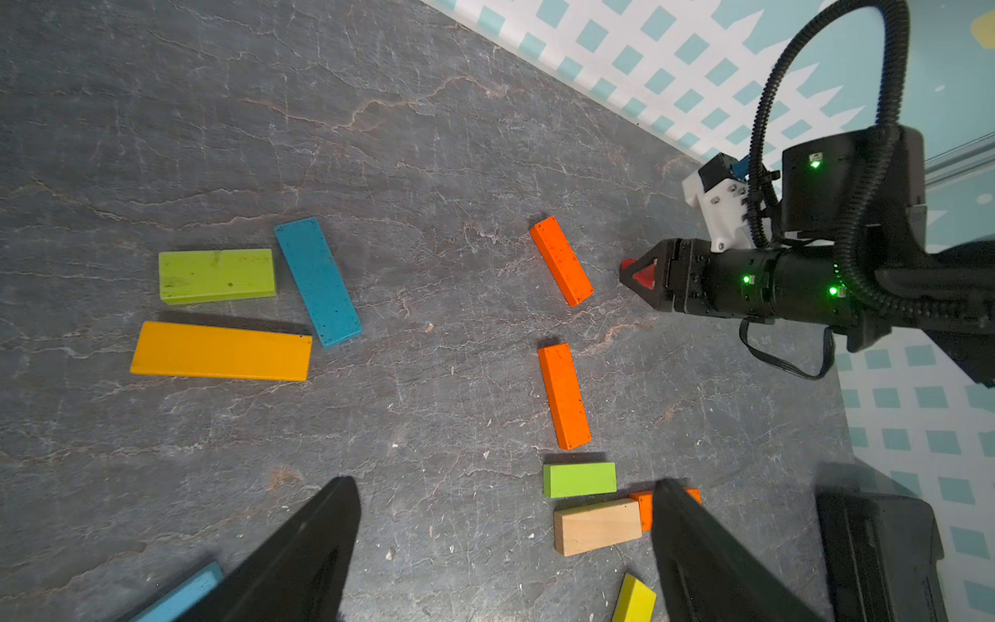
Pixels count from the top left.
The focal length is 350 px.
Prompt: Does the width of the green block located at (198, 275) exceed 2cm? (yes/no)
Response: yes

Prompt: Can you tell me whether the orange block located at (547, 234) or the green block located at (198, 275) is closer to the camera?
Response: Of the orange block located at (547, 234) and the green block located at (198, 275), the lower depth value goes to the green block.

